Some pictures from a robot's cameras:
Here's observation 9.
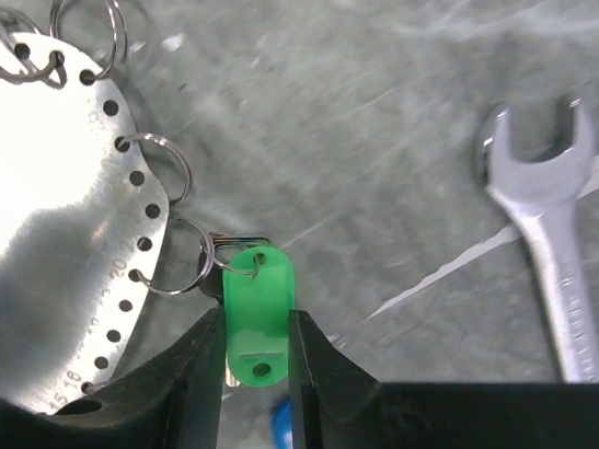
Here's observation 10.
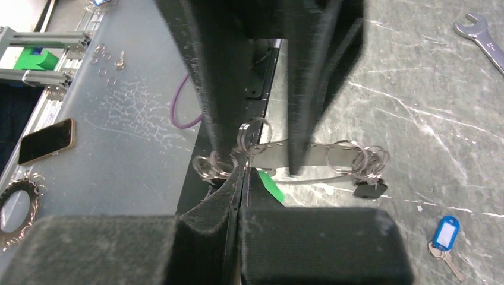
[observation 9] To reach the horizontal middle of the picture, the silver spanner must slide left.
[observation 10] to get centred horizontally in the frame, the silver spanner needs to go left.
